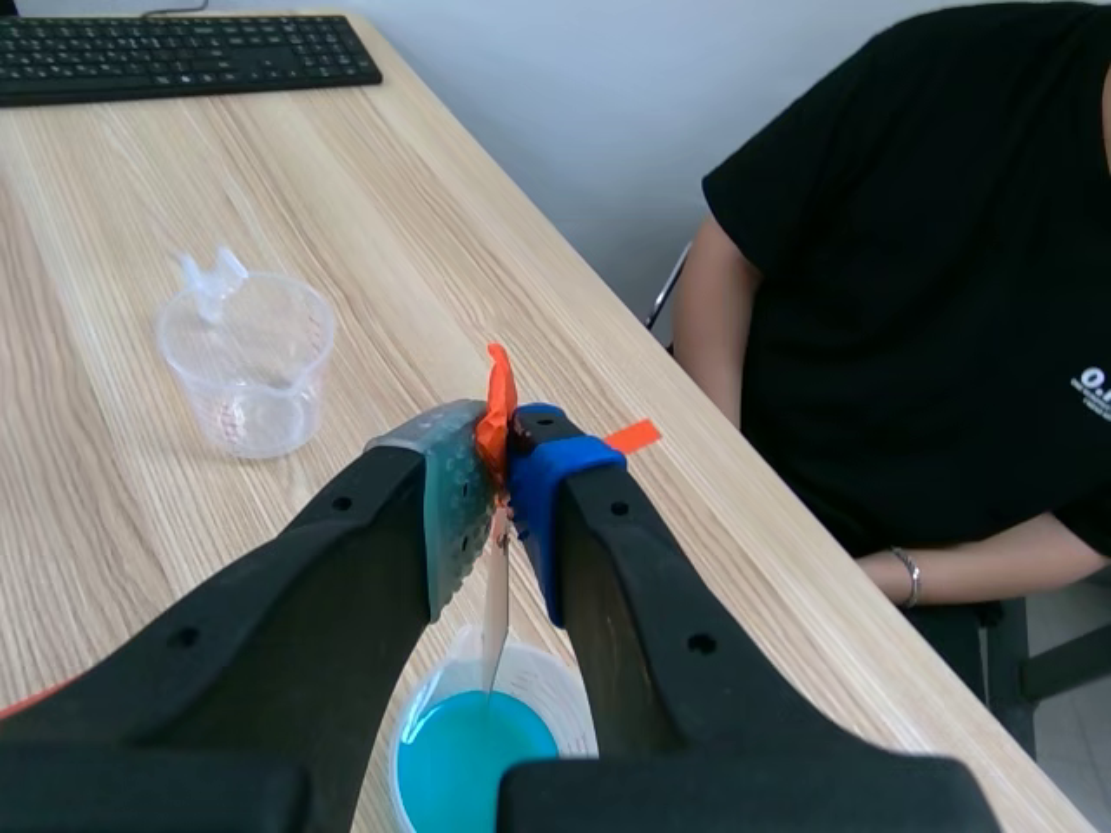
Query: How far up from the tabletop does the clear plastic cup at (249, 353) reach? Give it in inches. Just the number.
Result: 3.5
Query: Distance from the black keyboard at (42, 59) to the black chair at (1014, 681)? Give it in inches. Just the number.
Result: 63.2
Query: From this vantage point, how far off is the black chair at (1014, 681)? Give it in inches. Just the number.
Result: 47.0
